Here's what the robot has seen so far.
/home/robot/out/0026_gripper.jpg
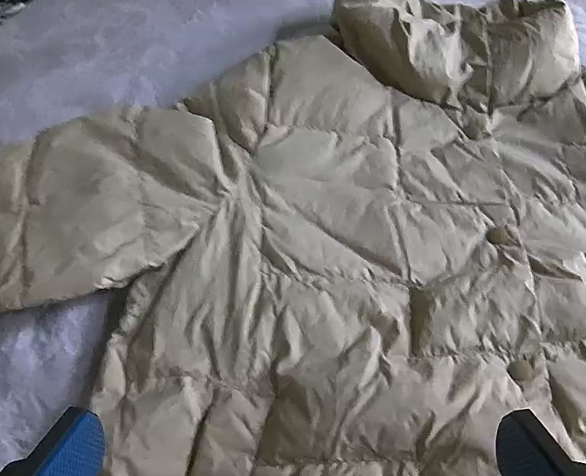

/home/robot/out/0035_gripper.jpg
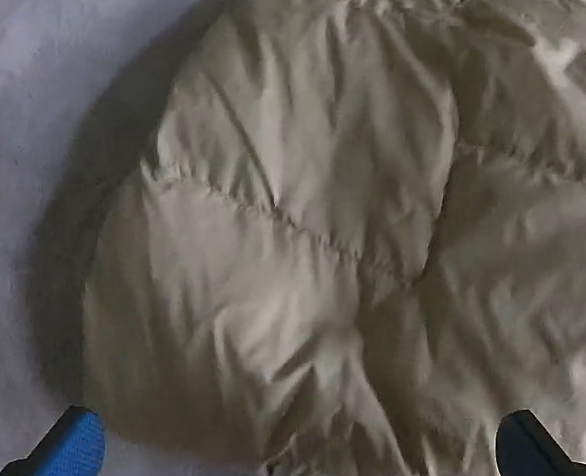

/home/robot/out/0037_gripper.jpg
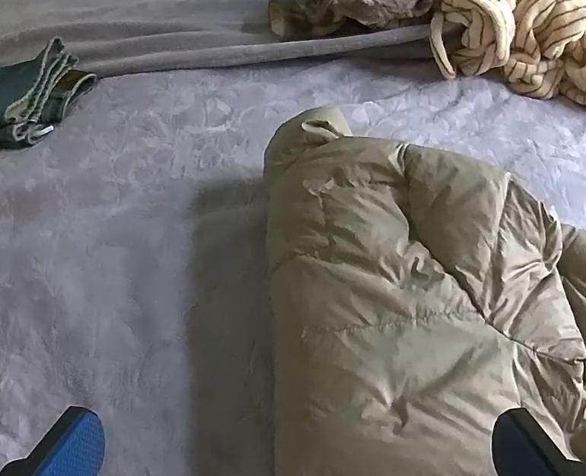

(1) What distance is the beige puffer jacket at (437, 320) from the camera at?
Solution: Somewhere near 318 millimetres.
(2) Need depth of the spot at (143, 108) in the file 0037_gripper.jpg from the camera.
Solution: 647 millimetres, roughly.
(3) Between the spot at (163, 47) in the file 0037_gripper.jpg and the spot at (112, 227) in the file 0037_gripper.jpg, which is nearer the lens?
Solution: The spot at (112, 227) in the file 0037_gripper.jpg.
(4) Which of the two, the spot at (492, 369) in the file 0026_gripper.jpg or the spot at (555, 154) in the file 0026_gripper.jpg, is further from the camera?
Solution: The spot at (555, 154) in the file 0026_gripper.jpg lies farther out.
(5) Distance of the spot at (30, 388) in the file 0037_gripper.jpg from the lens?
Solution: 389 millimetres or so.
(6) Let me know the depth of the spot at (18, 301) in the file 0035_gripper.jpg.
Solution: It's about 154 millimetres away.
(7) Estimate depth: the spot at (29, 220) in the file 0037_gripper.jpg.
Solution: I'd say 515 millimetres.
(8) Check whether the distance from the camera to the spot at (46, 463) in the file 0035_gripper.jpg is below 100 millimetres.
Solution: Yes.
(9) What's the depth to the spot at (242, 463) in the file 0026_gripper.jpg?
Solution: Approximately 232 millimetres.
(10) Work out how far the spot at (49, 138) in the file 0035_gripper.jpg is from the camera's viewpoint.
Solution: Maybe 183 millimetres.
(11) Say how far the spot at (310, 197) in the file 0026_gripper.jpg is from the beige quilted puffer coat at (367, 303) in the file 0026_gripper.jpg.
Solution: About 87 millimetres.
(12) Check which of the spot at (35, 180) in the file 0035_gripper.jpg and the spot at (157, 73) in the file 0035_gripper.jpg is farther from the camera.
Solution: Farther: the spot at (157, 73) in the file 0035_gripper.jpg
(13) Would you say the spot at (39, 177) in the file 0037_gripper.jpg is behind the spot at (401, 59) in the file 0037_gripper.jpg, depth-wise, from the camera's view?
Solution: No.
